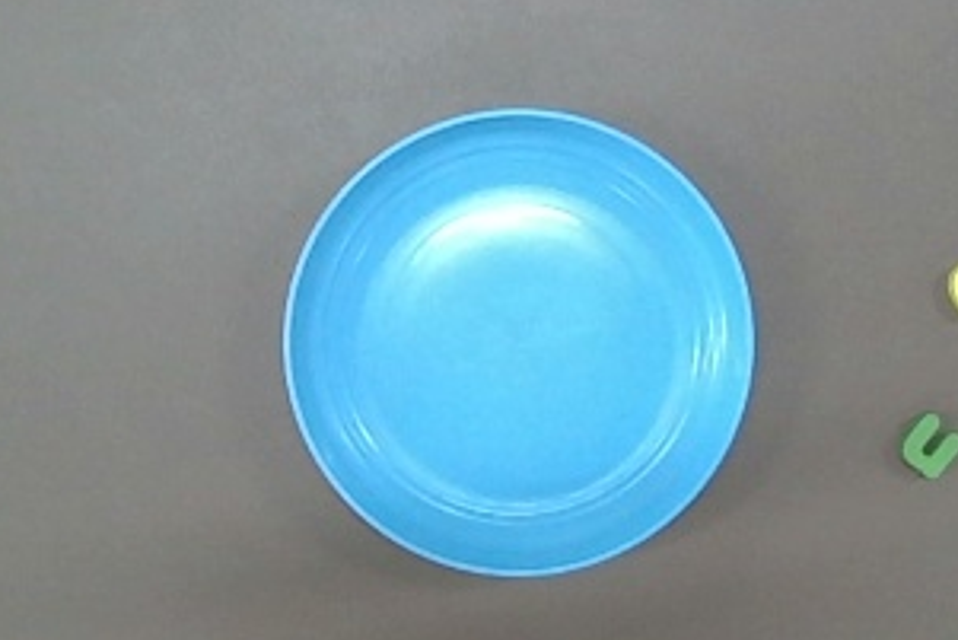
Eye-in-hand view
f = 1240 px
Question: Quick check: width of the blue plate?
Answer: 19.6 cm

